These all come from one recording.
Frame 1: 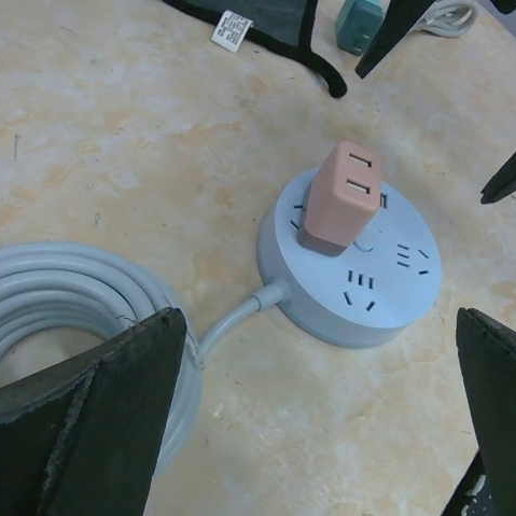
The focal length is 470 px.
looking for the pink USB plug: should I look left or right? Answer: right
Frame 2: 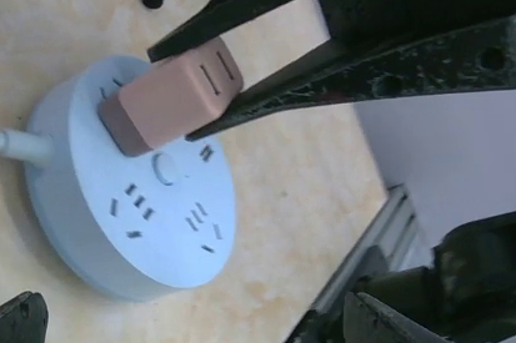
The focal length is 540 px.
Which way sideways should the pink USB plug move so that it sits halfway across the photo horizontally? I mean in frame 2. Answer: right
